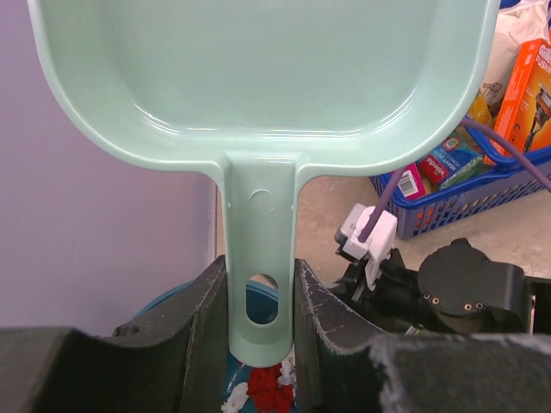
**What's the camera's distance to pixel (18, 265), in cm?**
Approx. 29.7 cm

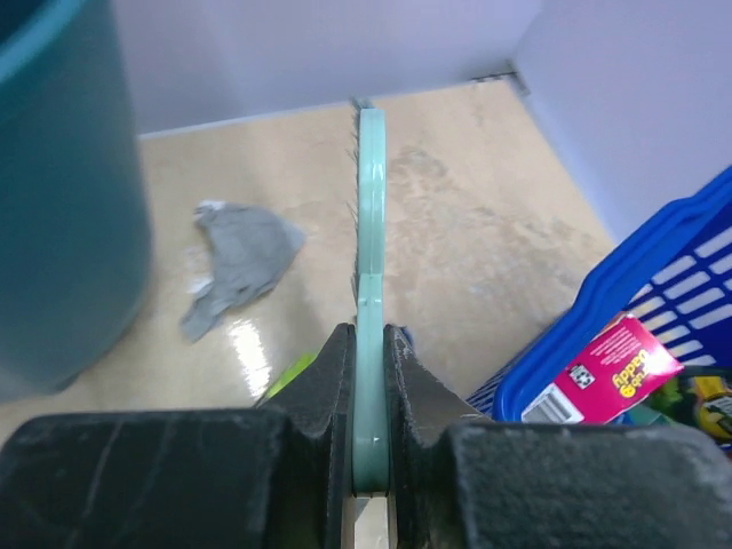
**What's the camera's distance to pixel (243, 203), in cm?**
Approx. 41.4 cm

